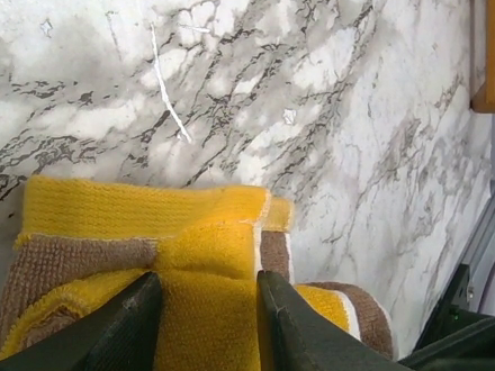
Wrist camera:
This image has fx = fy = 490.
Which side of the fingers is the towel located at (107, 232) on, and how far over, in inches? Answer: Probably 1 inch to the left.
